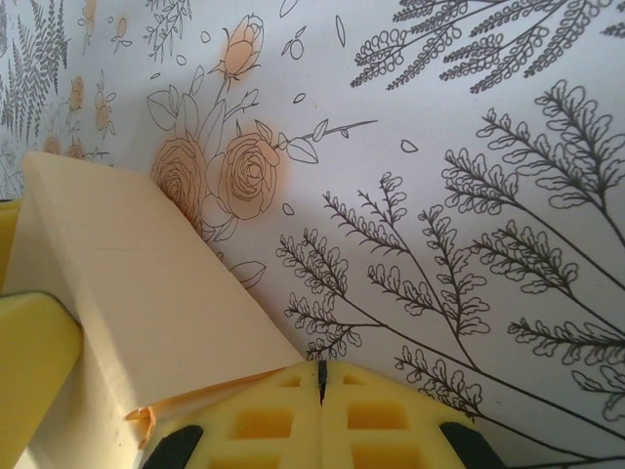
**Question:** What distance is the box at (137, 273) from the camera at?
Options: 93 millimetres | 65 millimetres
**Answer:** 93 millimetres

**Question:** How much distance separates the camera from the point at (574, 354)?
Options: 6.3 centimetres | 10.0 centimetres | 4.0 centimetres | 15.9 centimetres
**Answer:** 6.3 centimetres

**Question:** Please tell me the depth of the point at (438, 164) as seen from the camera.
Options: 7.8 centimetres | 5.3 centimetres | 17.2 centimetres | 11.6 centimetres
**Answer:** 7.8 centimetres

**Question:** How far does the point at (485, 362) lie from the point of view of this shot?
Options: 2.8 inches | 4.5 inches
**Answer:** 2.8 inches

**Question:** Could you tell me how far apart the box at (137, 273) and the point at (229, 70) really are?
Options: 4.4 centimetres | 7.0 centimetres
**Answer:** 7.0 centimetres

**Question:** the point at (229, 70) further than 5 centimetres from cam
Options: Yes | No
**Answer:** Yes

